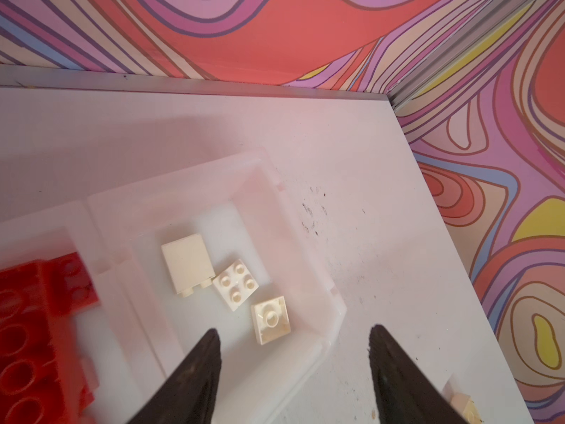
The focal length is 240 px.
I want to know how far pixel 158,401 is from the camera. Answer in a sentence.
Pixel 158,401 sits about 6.3cm away.
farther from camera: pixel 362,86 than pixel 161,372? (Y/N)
Y
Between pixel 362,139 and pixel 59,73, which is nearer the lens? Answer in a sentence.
The nearer one is pixel 59,73.
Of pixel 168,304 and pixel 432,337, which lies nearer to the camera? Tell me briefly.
Pixel 168,304, it seems.
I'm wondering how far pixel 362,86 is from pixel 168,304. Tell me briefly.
Roughly 47.7cm in a straight line.
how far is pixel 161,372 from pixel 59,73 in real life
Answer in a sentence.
It comes to 27.0cm.
